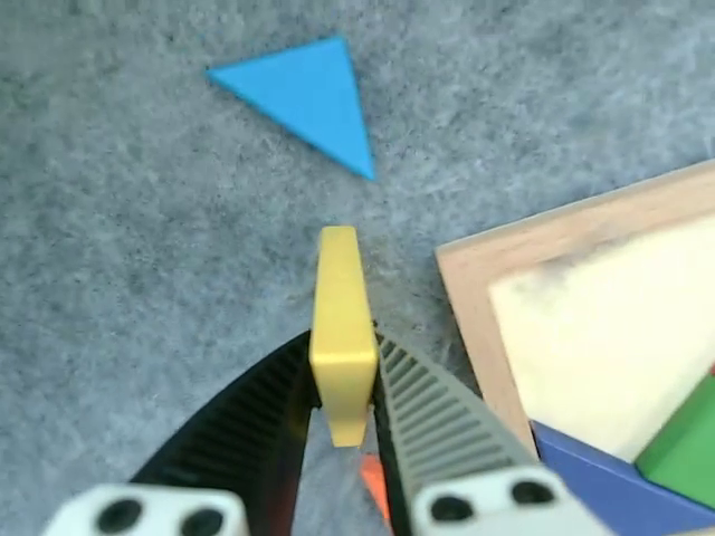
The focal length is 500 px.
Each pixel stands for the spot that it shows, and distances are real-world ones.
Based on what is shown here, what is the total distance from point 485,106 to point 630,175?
41 millimetres

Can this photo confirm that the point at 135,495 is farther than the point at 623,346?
No

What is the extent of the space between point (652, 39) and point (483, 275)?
0.222 feet

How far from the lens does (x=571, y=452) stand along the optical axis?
0.15 metres

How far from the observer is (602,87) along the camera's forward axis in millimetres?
122

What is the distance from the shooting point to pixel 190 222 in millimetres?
141

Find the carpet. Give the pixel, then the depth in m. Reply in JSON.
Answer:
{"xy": [135, 280], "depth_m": 0.148}

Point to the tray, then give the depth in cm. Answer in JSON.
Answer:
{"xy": [475, 295], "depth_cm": 13.2}

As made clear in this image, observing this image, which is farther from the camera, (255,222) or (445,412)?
(255,222)

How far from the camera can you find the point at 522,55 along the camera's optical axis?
122 millimetres

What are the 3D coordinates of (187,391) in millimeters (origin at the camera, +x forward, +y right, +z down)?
(159, -54, 39)

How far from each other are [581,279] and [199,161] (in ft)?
0.35

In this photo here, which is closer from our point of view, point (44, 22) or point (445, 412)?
point (445, 412)

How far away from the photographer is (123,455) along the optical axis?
16.9cm

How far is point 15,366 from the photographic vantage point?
161 mm

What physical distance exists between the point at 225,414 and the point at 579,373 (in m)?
0.10

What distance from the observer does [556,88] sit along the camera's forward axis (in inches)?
4.85

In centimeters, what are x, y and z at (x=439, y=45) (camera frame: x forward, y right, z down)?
(12.2, 2.0, -5.4)

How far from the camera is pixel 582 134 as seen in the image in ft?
0.41
